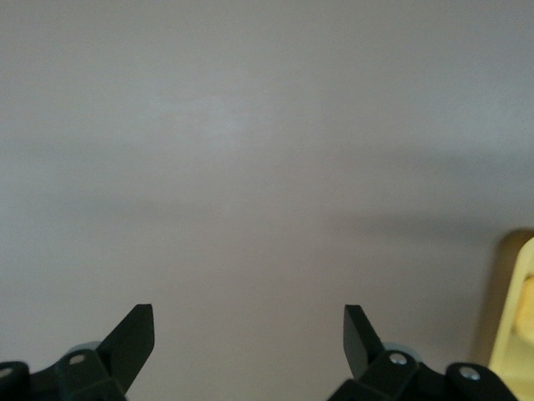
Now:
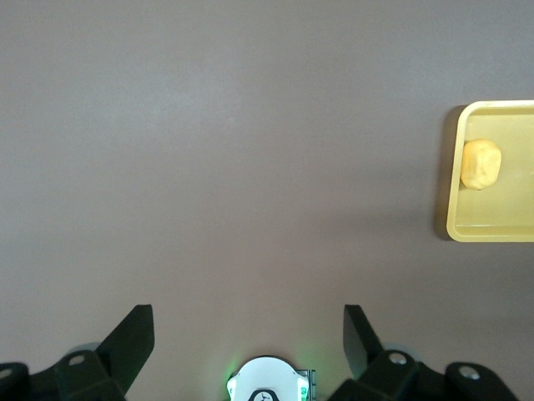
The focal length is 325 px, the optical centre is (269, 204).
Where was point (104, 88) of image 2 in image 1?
[84, 151]
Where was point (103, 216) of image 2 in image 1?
[74, 288]
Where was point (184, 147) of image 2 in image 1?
[167, 228]
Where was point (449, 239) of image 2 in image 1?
hidden
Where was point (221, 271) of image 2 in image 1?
[197, 371]
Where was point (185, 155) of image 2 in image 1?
[168, 237]
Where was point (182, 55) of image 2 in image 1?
[173, 124]
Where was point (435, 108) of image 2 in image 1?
[485, 225]
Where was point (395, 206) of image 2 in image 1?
[416, 336]
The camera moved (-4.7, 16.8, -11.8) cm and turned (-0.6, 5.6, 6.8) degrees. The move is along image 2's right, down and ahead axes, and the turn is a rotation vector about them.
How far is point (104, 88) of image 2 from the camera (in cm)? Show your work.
Same point in image 1: (84, 151)
Lens distortion: small
With the camera's turn undone = (84, 151) rotated by (0.6, -5.6, -6.8) degrees = (33, 170)
Parallax in y = 170 − 88 = 82 px
Pixels from centre = 170 − 204 = -34 px
Depth = (focal length × move down − pixels from centre × move ahead) / parallax = (325 × 16.8 − (-34) × (-11.8)) / 82 = (5460 − 401.2) / 82 = 5058.8 / 82 = 61.7 cm
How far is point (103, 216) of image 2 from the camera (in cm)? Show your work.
Same point in image 1: (74, 288)
Lens distortion: small
With the camera's turn undone = (74, 288) rotated by (0.6, -5.6, -6.8) degrees = (41, 316)
Parallax in y = 316 − 216 = 100 px
Pixels from centre = 316 − 204 = 112 px
Depth = (focal length × move down − pixels from centre × move ahead) / parallax = (325 × 16.8 − 112 × (-11.8)) / 100 = (5460 − (-1321.6)) / 100 = 6781.6 / 100 = 67.8 cm
